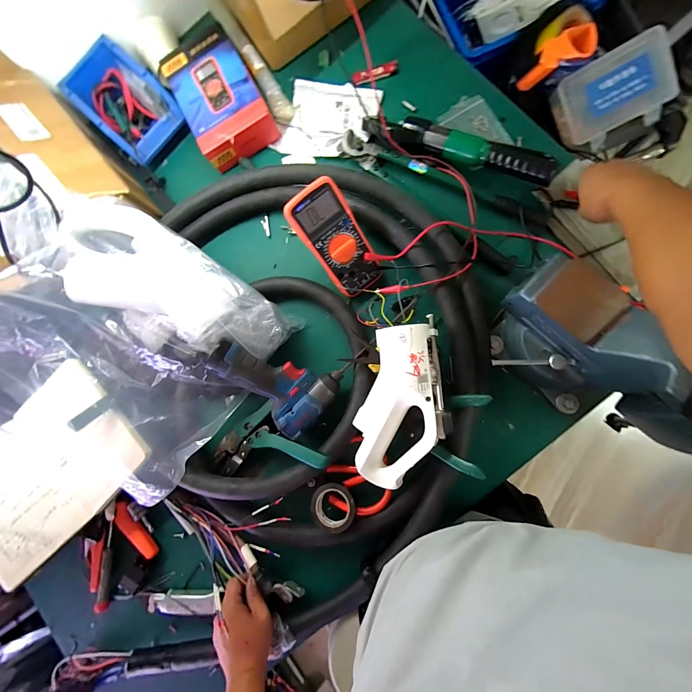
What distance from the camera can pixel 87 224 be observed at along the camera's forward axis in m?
0.440

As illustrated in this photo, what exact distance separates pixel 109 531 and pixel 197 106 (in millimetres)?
732

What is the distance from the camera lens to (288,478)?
46.6cm

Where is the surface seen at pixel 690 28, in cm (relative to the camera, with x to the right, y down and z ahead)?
(121.2, -111.7, 108.8)

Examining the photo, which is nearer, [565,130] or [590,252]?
[590,252]

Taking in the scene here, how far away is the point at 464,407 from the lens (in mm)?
420

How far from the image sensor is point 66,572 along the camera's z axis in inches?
21.25

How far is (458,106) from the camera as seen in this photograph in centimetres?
52.8

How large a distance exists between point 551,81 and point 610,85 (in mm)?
96

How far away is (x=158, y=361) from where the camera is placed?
0.438 metres

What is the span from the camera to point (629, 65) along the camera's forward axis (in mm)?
545

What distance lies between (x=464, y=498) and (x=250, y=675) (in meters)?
0.359

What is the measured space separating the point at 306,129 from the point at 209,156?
17.2cm

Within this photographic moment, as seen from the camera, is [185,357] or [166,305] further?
[185,357]

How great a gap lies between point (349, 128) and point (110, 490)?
2.328 ft

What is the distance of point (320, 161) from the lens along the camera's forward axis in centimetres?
54.8

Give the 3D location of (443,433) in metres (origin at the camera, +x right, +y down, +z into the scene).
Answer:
(0.129, 0.115, 0.407)

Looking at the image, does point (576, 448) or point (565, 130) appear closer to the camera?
point (565, 130)

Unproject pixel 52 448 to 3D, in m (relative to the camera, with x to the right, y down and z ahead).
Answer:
(-0.458, 0.160, 0.482)

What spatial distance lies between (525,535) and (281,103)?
0.722 metres

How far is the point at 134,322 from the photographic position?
43.5 centimetres

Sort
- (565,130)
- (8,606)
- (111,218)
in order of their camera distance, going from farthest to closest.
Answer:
(8,606), (565,130), (111,218)

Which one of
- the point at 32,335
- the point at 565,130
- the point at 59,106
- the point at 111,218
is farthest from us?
the point at 565,130
